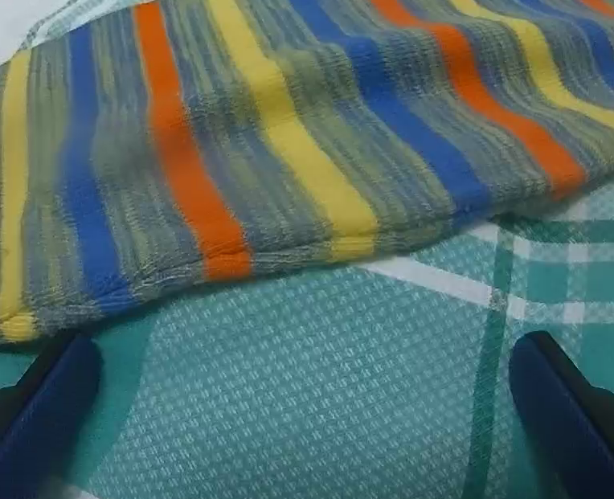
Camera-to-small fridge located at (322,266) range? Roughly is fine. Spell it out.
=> Can't see any small fridge
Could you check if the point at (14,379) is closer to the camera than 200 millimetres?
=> Yes
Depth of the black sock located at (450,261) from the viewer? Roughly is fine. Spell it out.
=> Not found
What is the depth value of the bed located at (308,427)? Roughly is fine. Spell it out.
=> Ninety millimetres
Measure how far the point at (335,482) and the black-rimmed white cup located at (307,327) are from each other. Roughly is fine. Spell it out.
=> No black-rimmed white cup in view
